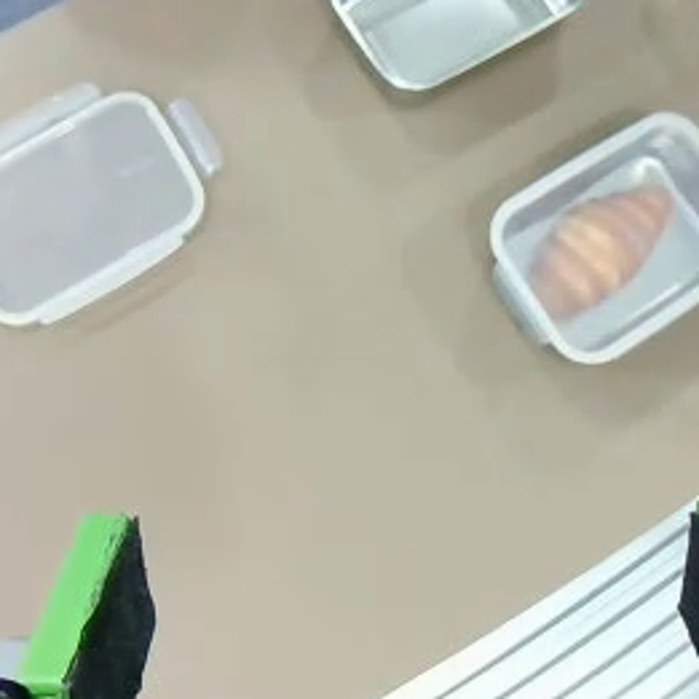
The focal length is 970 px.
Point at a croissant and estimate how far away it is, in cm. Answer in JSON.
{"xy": [598, 245], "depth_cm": 69.4}
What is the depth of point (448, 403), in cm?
70.2
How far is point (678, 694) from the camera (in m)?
0.793
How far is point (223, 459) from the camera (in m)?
0.675
